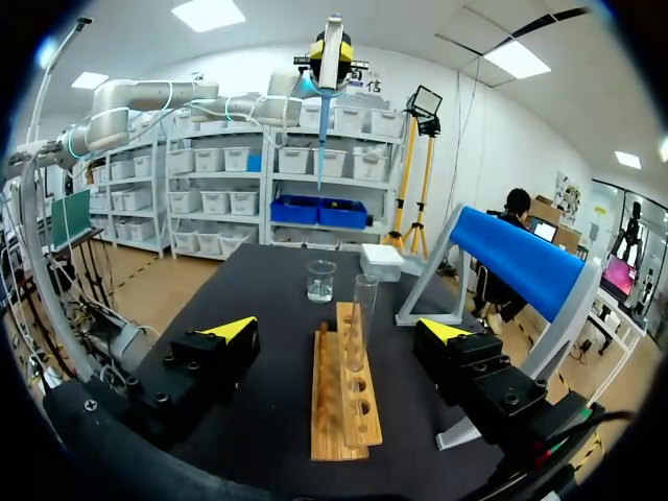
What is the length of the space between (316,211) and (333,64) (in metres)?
1.638

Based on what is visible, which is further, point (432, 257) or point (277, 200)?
point (277, 200)

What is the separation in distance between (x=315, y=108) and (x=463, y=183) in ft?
6.401

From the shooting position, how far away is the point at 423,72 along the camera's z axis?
188.3 cm

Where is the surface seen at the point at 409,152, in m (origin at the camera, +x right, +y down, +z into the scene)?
(0.592, -0.760, 1.655)

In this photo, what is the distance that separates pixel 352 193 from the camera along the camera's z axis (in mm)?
2402

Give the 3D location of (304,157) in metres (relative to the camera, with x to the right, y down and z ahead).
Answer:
(-0.293, -0.748, 1.772)

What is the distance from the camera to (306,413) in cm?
23.2

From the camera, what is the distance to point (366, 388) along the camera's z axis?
0.658 ft

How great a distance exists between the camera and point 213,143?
201.8 cm

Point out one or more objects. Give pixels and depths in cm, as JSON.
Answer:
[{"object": "tube", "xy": [363, 324], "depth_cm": 20.9}]

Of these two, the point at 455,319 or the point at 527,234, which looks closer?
the point at 527,234

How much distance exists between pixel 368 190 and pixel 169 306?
2.279m

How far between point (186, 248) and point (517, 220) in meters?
2.996

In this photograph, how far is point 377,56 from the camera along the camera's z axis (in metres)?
1.824

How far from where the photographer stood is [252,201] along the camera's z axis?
192.8 cm

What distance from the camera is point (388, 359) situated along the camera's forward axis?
34.4 cm

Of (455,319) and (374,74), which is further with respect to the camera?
(374,74)
